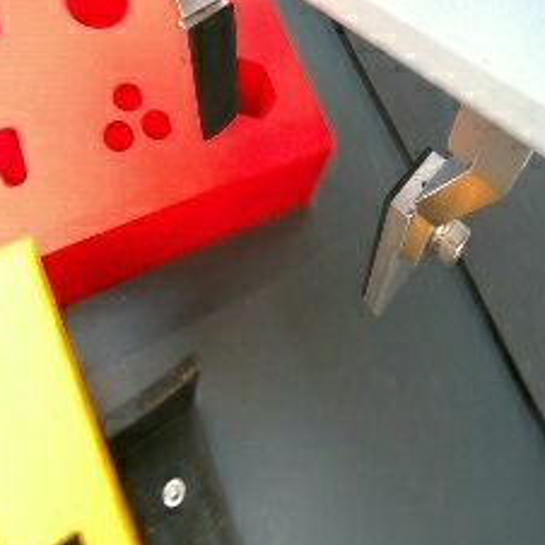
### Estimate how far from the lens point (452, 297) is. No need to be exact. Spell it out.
Eleven inches

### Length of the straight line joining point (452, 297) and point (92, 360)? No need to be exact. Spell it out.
Ten inches

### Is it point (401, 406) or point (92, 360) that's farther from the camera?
Point (401, 406)

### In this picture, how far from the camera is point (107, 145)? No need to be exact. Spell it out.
Eight inches

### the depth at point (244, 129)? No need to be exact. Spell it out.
Eight inches

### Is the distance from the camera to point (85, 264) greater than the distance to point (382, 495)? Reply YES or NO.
NO

